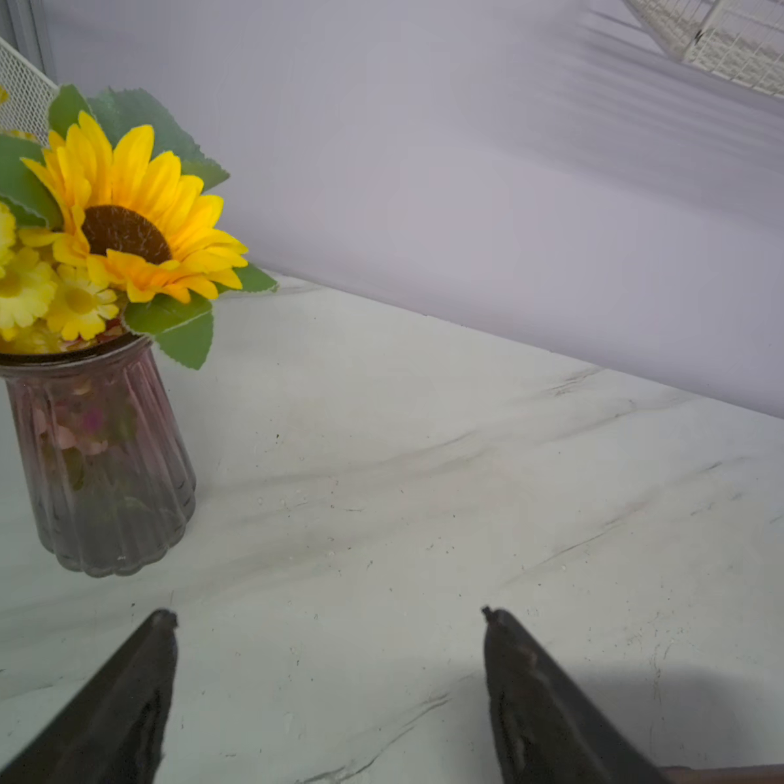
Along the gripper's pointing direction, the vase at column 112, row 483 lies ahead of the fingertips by 12.7 centimetres.
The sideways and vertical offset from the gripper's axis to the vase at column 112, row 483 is 11.9 centimetres left and 6.2 centimetres down.
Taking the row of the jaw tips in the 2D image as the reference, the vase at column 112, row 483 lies above it.
